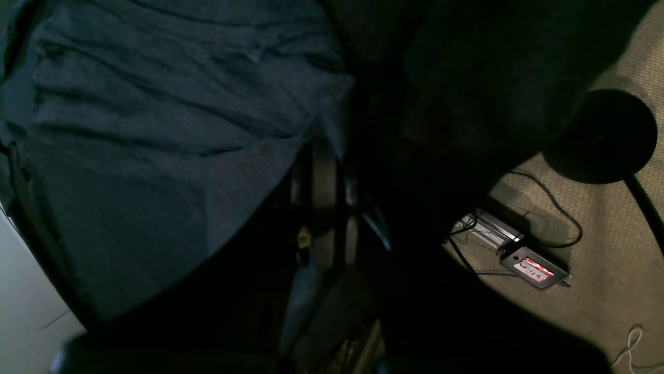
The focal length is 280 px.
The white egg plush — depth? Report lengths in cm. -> No white egg plush in view
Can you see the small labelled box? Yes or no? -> Yes
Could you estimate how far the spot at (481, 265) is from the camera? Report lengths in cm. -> 85.5
